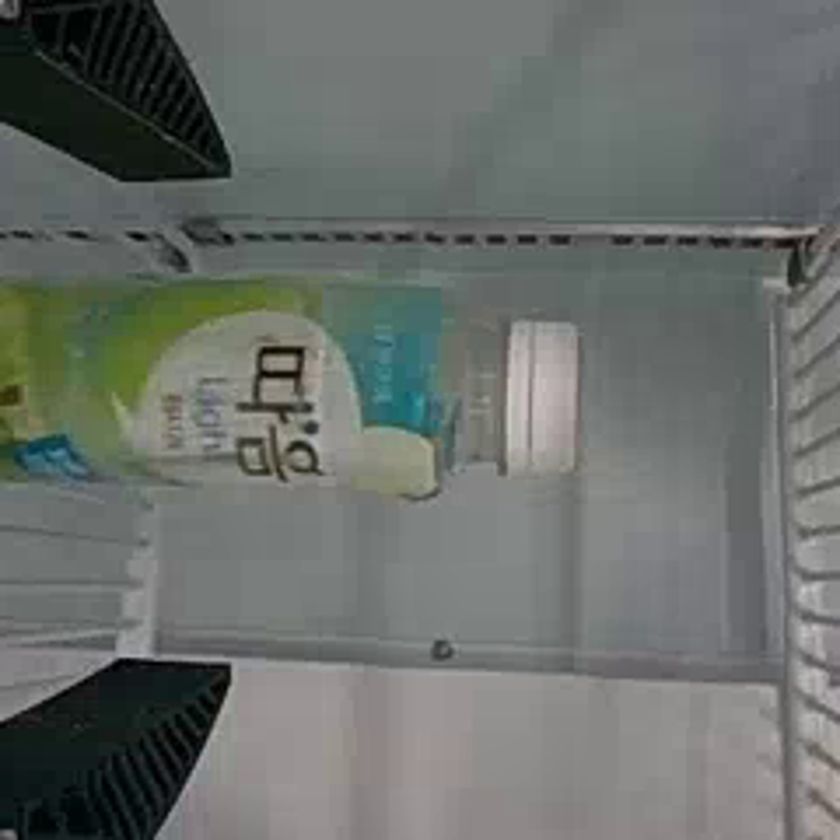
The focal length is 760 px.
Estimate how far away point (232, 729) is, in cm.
32.4
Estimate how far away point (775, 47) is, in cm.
22.1
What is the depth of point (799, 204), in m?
0.309
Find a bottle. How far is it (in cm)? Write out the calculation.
Location: (271, 379)
Endpoints: (226, 483), (235, 280)
Apparent size = sqrt((235 - 226)^2 + (483 - 280)^2) = 203 px
Actual size: about 5.0 cm
Depth = focal length * actual size / apparent size = 760 * 5.0 / 203 = 18.7 cm
